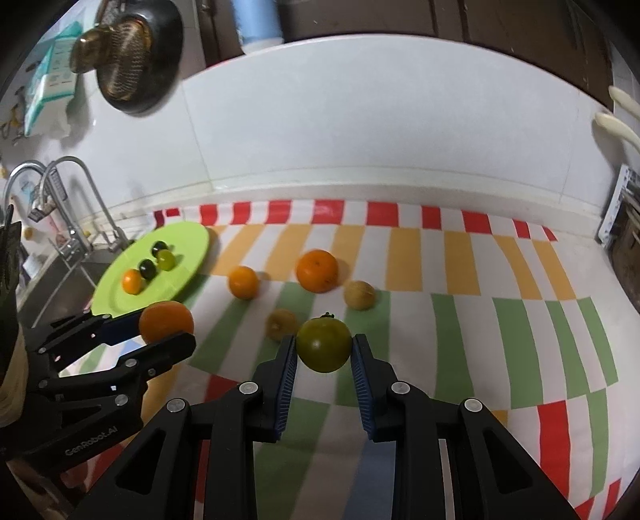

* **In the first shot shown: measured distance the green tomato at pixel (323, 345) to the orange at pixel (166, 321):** 4.1 inches
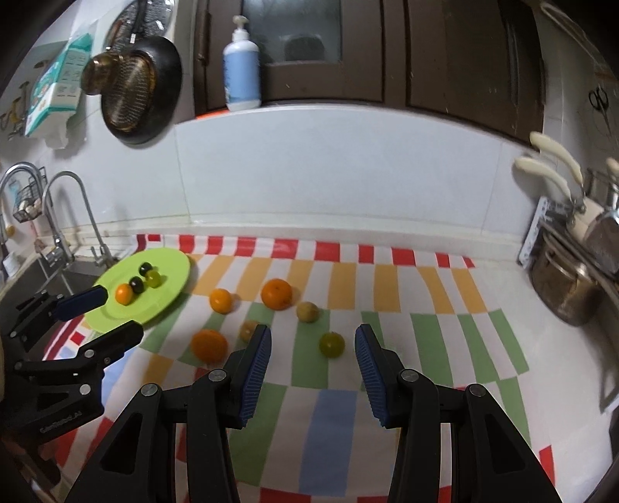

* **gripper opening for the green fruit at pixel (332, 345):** 1.1 inches
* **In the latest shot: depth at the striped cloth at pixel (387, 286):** 13.5 inches
